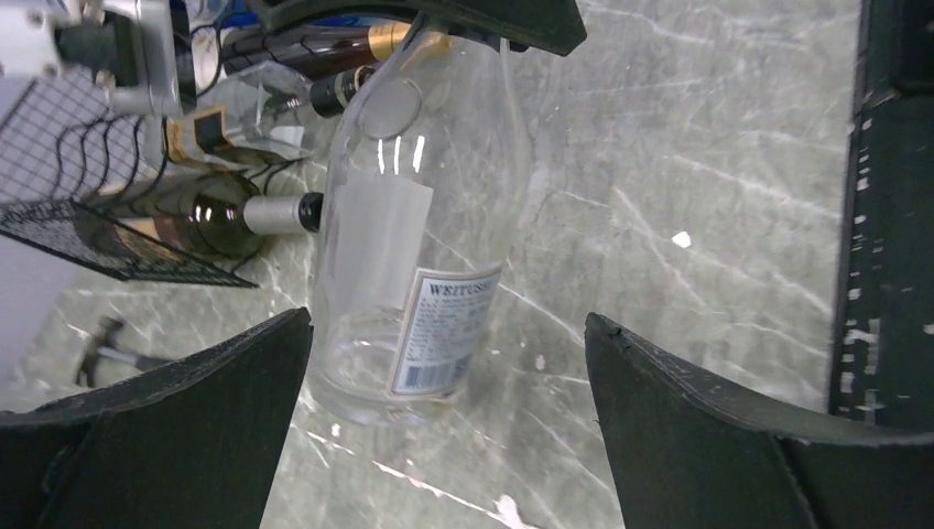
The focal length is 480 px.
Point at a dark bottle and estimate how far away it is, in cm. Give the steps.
Position in the image: (205, 214)
Edge pixels: (198, 176), (198, 256)
Apparent span = 256 - 176 = 80 px
True span ≈ 6.3 cm
Distance = focal length * true span / apparent span = 480 * 6.3 / 80 = 37.8 cm
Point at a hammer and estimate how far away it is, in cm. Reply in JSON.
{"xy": [98, 347], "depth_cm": 44.3}
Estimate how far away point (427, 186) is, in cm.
18.7
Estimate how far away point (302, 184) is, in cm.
43.9
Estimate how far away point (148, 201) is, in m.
0.377
